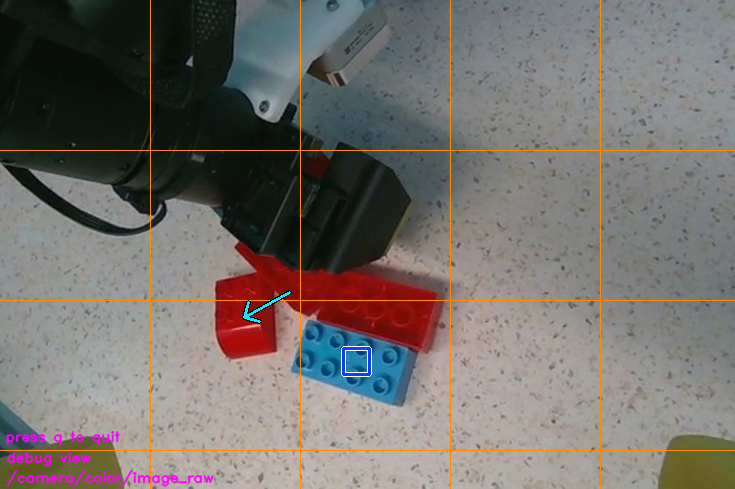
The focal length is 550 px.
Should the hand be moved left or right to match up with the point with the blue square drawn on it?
Left.
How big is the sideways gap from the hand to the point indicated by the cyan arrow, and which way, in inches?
Left 3.3 inches.
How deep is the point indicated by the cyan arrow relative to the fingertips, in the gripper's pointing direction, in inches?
8.4 inches.
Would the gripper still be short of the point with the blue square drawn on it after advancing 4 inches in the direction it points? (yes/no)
Yes.
